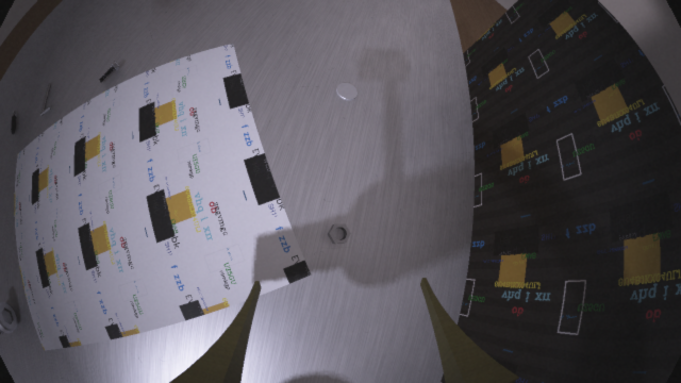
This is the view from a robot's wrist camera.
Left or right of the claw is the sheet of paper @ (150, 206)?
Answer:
Left.
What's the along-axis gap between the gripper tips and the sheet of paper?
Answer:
~2.5 cm.
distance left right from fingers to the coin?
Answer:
0.7 cm to the right.
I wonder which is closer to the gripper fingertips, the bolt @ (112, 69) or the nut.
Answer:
The nut.
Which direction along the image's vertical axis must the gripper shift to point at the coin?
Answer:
Up.
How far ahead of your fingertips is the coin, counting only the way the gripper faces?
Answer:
~12.3 cm.
